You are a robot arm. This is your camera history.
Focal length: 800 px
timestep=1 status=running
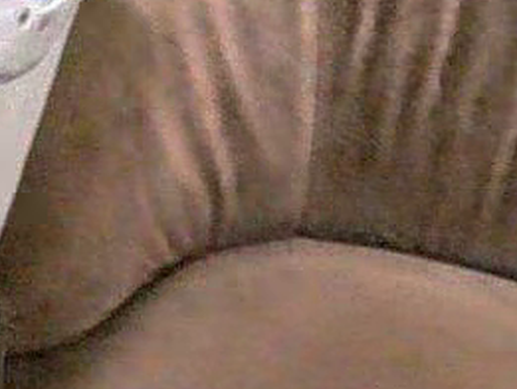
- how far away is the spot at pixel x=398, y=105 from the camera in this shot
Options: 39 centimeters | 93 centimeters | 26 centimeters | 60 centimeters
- 60 centimeters
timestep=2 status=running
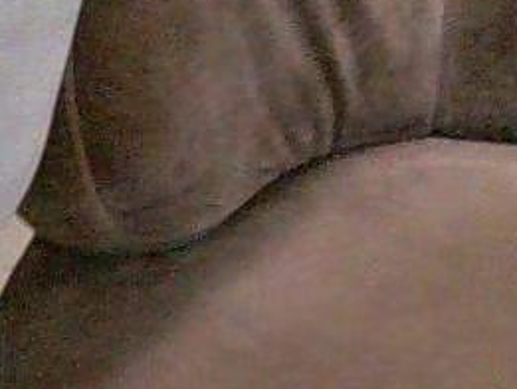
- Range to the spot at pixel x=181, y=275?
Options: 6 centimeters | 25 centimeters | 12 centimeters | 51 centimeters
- 51 centimeters
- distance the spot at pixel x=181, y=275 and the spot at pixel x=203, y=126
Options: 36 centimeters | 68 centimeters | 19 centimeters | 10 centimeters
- 10 centimeters
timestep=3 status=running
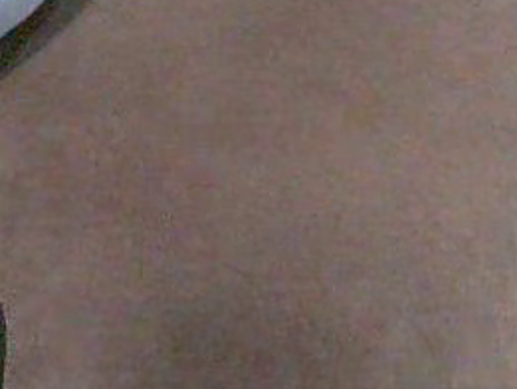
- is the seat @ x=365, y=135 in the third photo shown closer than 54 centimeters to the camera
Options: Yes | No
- Yes
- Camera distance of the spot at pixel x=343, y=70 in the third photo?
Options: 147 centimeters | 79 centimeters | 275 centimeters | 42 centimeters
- 42 centimeters
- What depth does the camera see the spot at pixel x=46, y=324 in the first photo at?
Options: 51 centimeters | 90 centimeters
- 51 centimeters
